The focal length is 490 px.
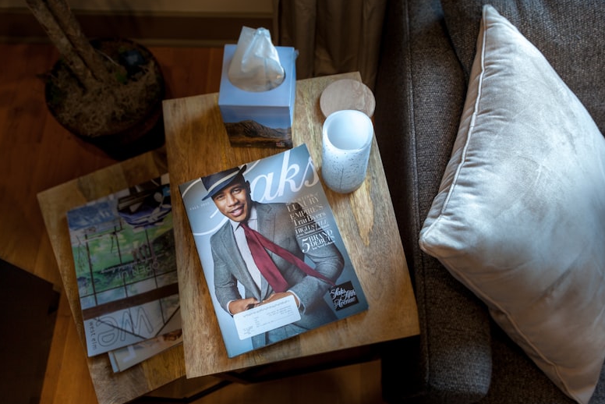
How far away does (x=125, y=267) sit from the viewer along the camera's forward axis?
1.10m

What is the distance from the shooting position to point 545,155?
769 millimetres

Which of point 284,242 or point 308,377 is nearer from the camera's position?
point 284,242

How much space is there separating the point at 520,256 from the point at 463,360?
0.19 meters

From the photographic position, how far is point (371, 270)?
83 centimetres

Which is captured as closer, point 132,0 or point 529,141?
point 529,141

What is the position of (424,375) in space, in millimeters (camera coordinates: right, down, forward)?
(196, 279, 781)

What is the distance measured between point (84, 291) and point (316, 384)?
0.63 metres

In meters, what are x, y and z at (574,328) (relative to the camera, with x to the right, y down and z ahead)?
(0.44, 0.21, 0.79)

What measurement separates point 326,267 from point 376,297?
98mm

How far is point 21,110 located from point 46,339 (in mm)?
744

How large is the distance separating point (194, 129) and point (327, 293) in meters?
0.41

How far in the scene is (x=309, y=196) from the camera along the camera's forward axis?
87 cm

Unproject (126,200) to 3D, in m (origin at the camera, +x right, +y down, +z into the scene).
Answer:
(-0.41, 0.00, 1.16)

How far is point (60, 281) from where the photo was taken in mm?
1436

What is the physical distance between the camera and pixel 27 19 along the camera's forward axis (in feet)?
5.29

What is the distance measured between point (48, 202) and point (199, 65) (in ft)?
2.34

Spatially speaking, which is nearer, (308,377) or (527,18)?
(527,18)

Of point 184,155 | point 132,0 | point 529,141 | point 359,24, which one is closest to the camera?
point 529,141

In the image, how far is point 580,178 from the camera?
2.56 feet

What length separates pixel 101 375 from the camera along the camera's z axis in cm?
102

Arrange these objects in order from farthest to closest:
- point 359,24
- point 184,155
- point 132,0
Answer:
point 132,0, point 359,24, point 184,155

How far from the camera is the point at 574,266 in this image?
2.48 feet
